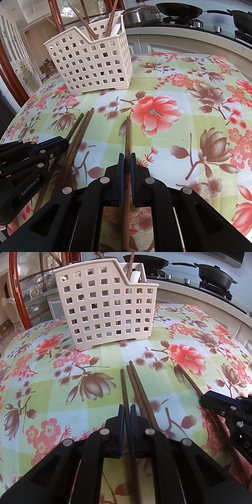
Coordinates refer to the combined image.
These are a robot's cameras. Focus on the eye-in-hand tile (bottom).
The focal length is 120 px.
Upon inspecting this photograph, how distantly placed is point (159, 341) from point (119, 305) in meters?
0.105

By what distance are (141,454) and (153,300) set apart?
201 millimetres

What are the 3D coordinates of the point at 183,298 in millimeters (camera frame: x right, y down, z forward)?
(257, -357, 404)

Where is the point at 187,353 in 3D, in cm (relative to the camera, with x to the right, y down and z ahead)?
(11.4, -4.7, 19.9)

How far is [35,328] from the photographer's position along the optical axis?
1.022 ft

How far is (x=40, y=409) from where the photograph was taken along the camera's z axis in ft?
0.430

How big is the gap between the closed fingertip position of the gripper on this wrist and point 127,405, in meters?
0.009

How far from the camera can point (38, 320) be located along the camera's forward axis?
3.175 feet

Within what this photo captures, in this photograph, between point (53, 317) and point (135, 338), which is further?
point (53, 317)

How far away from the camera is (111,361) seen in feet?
0.603

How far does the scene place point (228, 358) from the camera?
197 mm

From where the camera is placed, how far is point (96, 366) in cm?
17.8

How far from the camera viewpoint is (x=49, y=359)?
19.5 centimetres

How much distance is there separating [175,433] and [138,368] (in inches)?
4.04

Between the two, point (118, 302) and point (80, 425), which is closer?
point (80, 425)

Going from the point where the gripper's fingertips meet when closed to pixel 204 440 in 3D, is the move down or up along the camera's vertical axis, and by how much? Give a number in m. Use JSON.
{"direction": "down", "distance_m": 0.037}

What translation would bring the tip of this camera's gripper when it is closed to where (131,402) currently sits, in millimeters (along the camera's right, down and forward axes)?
(5, -7, 9)

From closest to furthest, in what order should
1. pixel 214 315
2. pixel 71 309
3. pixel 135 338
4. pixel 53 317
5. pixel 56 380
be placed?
pixel 71 309 → pixel 56 380 → pixel 135 338 → pixel 214 315 → pixel 53 317

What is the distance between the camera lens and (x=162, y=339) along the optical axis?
0.737 feet

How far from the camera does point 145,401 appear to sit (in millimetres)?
137

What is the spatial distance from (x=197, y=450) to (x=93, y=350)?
8.06 inches

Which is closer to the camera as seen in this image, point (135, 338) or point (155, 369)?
point (155, 369)

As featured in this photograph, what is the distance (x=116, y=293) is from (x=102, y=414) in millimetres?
164

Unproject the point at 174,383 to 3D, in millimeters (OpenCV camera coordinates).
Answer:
(68, 7, 157)

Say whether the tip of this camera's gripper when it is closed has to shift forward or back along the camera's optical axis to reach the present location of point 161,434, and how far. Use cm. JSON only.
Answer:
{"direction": "back", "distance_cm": 5.5}

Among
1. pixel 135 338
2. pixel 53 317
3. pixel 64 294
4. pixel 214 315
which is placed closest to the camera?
pixel 64 294

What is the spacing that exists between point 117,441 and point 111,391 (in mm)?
81
